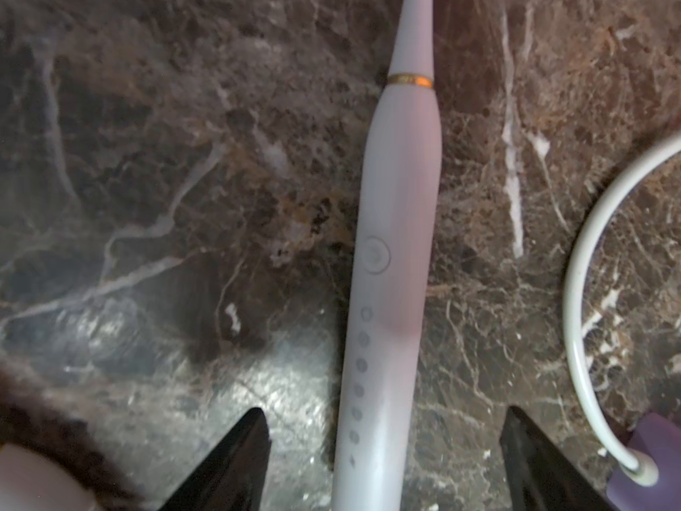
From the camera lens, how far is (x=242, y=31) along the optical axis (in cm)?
9.9

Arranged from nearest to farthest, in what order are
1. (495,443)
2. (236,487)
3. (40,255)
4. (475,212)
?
(236,487)
(40,255)
(475,212)
(495,443)

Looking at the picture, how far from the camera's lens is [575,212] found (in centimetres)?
13.3

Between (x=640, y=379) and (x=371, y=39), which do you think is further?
(x=640, y=379)

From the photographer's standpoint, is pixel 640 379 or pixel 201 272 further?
pixel 640 379

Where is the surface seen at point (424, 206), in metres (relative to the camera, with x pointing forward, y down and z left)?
(0.099, -0.014, -0.025)

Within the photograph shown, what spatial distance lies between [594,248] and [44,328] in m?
0.189

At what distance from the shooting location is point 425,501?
150mm

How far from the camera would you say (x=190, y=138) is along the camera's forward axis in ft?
0.338

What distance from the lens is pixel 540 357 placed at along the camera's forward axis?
0.146 metres

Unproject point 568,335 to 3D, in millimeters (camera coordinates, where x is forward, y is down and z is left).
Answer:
(136, 31, -95)

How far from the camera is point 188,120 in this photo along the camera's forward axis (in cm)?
10.2

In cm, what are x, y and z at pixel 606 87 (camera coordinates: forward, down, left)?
(12.3, -6.3, -10.7)

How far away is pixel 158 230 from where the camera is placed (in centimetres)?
10.7

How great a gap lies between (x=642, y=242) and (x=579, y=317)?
0.051m

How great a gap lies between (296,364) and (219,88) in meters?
0.086

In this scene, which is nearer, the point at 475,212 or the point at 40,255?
the point at 40,255

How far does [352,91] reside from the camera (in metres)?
0.107

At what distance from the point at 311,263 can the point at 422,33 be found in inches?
2.92

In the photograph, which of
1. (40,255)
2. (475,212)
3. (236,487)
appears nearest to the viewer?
(236,487)

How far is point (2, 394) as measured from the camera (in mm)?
111

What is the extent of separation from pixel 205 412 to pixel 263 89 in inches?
3.87
